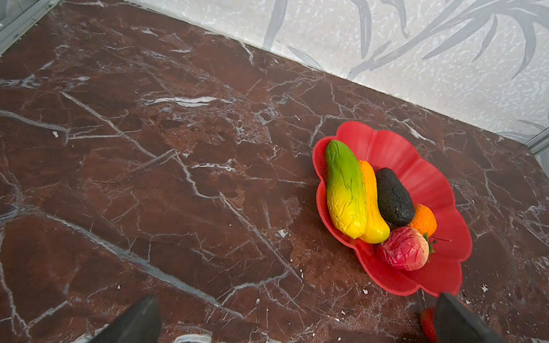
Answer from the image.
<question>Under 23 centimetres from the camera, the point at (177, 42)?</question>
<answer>No</answer>
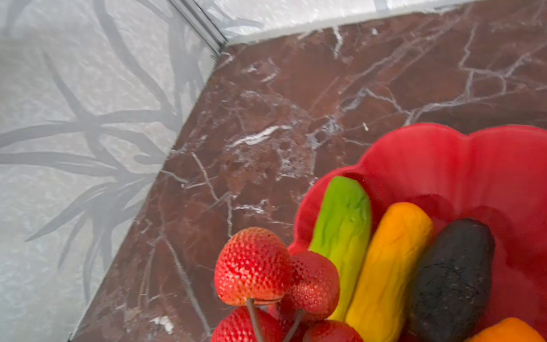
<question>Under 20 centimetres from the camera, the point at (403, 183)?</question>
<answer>No</answer>
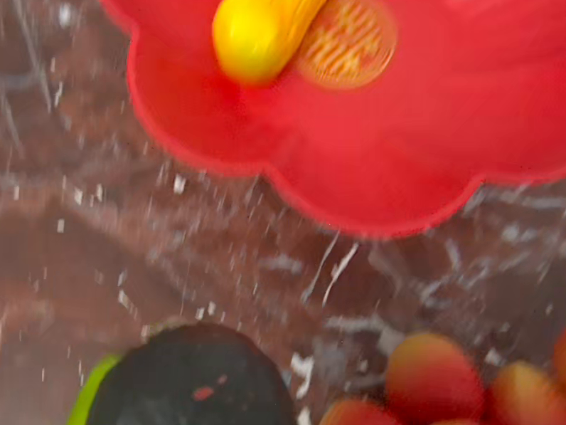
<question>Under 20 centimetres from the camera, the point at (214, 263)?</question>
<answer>No</answer>
